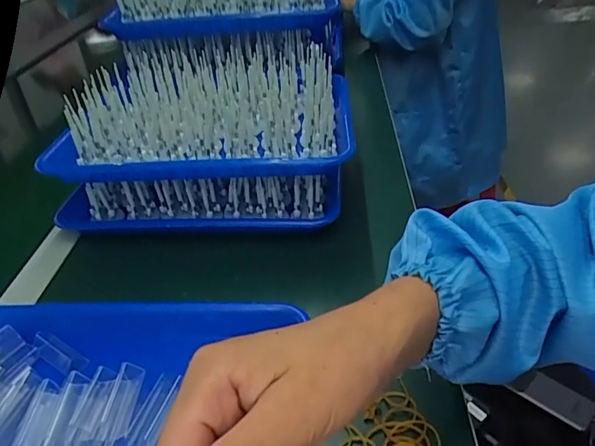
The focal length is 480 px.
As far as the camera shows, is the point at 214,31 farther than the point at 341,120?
Yes

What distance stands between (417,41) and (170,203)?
0.726 m

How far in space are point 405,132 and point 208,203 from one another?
72.2 cm

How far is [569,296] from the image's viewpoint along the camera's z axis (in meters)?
0.283

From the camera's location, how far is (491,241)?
27.5 cm

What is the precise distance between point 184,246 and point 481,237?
0.376 m

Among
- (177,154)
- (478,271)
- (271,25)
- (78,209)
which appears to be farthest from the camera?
(271,25)

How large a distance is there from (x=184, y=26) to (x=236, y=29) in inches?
2.94

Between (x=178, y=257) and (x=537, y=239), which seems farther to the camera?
(x=178, y=257)

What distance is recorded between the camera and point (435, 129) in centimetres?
116.0

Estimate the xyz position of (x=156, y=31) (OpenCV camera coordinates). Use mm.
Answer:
(-199, -269, 682)

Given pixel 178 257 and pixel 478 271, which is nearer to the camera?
pixel 478 271

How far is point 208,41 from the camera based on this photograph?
26.99 inches

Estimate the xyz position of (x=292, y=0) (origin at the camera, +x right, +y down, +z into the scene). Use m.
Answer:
(-0.007, -0.323, 0.702)

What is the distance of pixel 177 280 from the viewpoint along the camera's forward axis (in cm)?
60.5

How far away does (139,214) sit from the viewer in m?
0.575

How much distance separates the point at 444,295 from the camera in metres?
0.242

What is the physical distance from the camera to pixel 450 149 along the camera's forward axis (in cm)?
119.7

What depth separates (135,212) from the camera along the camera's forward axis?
0.574 meters

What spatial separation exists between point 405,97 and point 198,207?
0.694m

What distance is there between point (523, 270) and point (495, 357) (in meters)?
0.054

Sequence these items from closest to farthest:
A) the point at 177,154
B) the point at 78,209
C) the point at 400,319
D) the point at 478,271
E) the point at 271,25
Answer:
the point at 400,319 < the point at 478,271 < the point at 177,154 < the point at 78,209 < the point at 271,25

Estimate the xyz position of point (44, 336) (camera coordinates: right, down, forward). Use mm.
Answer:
(-223, 100, 427)
